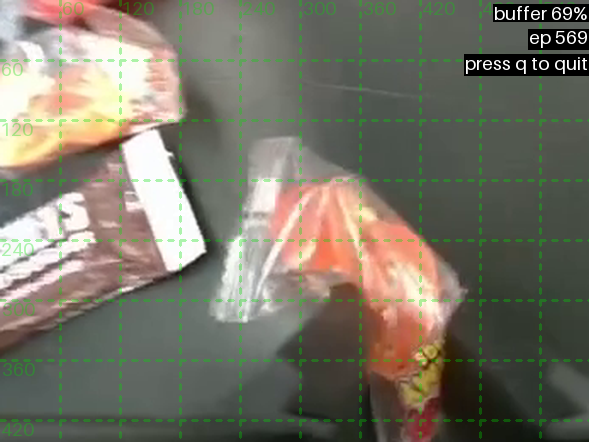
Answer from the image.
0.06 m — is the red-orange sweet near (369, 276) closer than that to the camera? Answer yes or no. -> No.
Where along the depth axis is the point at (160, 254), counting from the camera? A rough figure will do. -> 0.11 m.
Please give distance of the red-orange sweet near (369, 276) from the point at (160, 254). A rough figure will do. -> 0.04 m.
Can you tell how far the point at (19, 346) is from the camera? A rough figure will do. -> 0.12 m.
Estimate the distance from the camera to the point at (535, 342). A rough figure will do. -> 0.10 m.
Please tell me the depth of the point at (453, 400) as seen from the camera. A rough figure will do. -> 0.08 m.
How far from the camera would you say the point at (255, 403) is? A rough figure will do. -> 0.06 m.
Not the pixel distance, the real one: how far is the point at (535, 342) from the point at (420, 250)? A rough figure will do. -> 0.03 m.
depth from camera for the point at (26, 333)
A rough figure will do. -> 0.12 m.
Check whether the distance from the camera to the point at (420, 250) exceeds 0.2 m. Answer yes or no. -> No.
